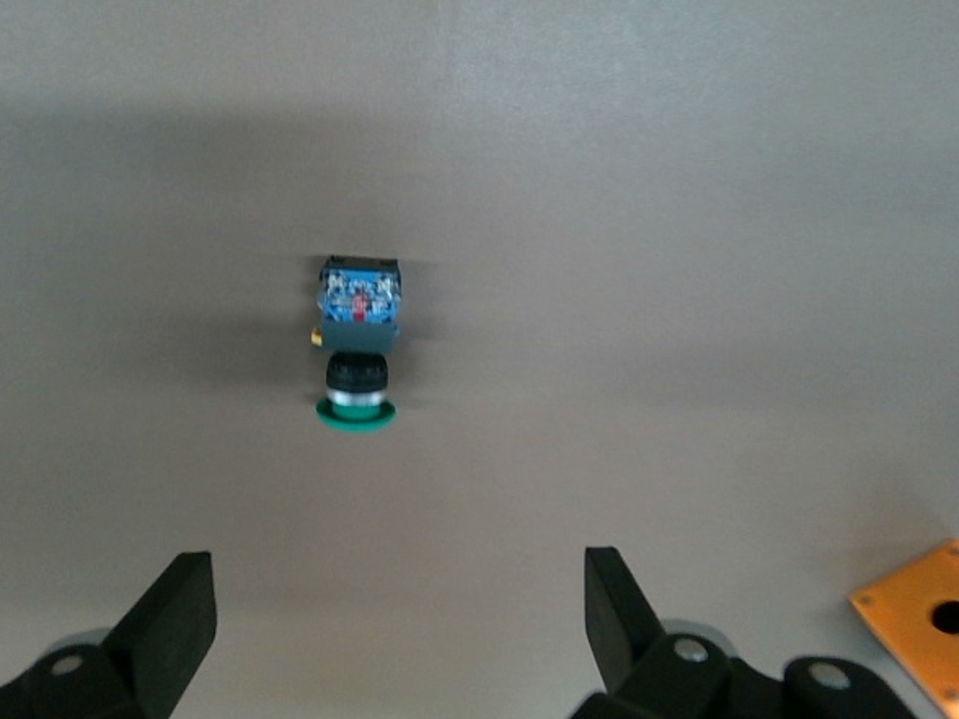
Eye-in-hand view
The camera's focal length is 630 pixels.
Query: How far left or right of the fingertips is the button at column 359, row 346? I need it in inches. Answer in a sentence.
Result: The lateral move that lines the hand up with the button at column 359, row 346 is 1.0 in left.
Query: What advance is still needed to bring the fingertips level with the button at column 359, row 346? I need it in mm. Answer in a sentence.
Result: Only counting the approach direction, the button at column 359, row 346 is forward of the fingertip plane by 126 mm.
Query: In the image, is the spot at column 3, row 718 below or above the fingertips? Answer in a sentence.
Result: In the image, the spot at column 3, row 718 is below the fingertips.
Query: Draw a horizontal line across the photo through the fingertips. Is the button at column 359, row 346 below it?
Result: No.
